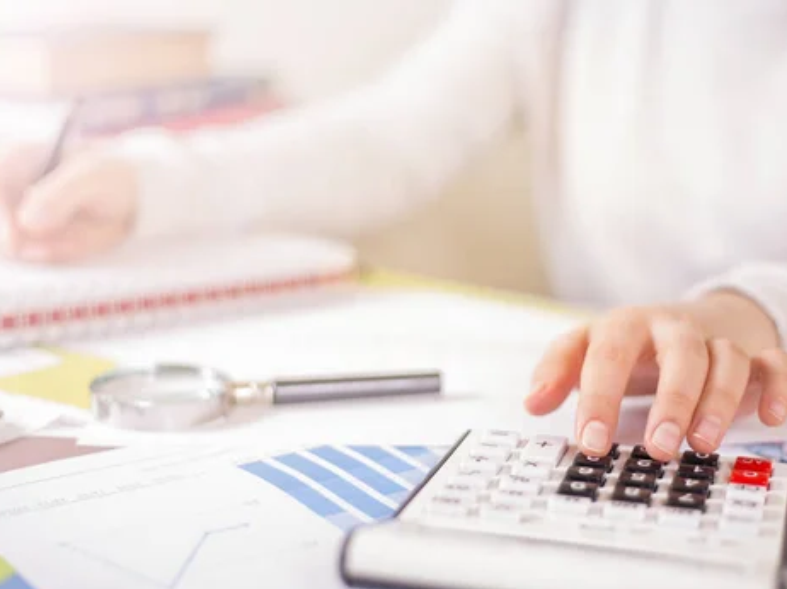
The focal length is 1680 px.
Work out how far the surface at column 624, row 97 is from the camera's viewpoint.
1.080 m

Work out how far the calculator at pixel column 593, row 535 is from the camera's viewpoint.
0.580 m

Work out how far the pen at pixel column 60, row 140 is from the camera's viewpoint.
0.909 m

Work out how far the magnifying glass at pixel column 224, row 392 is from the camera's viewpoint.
0.733 m

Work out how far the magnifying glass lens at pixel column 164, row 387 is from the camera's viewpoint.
0.755 m

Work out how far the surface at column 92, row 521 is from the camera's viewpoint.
0.623 m

